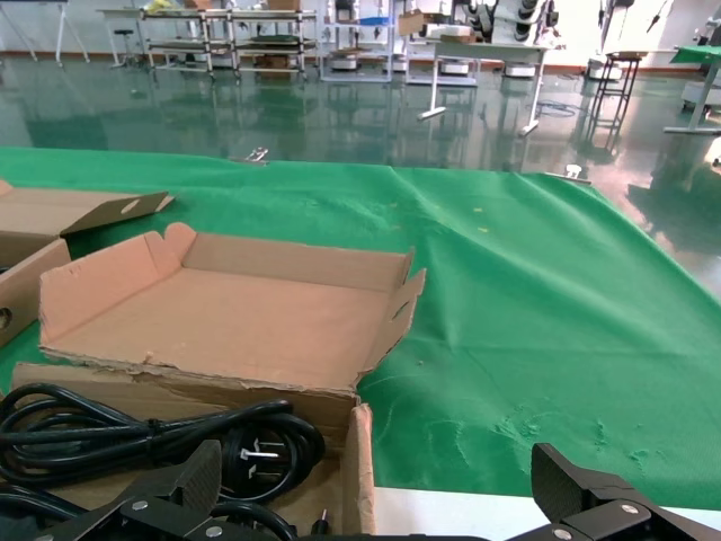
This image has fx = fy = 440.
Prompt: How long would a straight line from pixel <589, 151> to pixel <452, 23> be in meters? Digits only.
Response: 1.30

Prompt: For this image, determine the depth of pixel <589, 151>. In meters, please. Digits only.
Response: 2.84

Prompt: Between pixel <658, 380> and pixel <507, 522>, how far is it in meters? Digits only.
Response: 0.18

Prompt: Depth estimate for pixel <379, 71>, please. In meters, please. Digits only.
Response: 4.68

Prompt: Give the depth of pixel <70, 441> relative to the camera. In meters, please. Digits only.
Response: 0.25

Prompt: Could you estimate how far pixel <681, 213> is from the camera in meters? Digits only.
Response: 2.12

